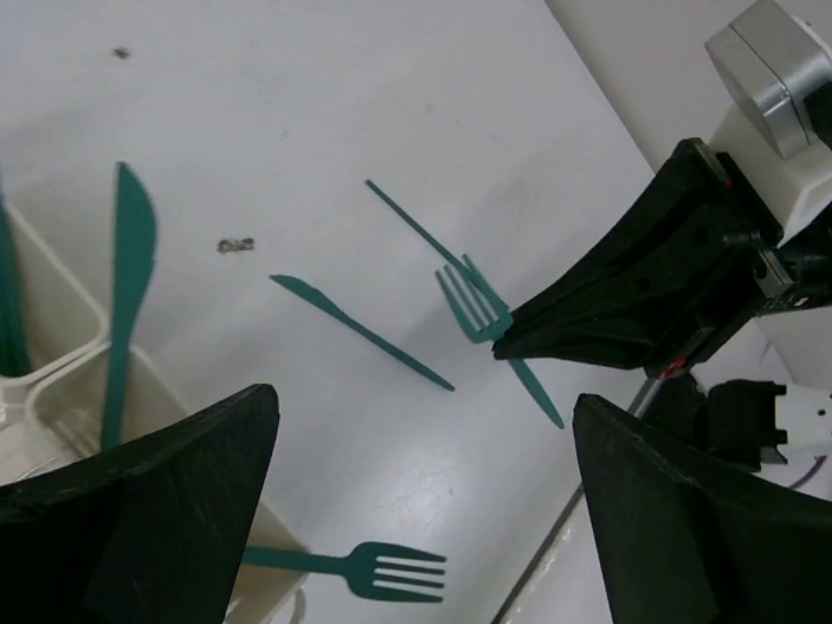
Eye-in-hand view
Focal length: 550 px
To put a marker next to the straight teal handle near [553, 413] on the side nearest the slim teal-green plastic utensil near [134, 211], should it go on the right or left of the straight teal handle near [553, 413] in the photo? left
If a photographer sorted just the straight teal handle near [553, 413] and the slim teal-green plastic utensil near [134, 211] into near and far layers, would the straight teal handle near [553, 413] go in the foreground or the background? the background
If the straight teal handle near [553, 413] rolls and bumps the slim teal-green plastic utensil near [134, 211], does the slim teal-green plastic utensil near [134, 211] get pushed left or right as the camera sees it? left
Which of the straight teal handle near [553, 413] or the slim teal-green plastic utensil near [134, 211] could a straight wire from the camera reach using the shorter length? the slim teal-green plastic utensil
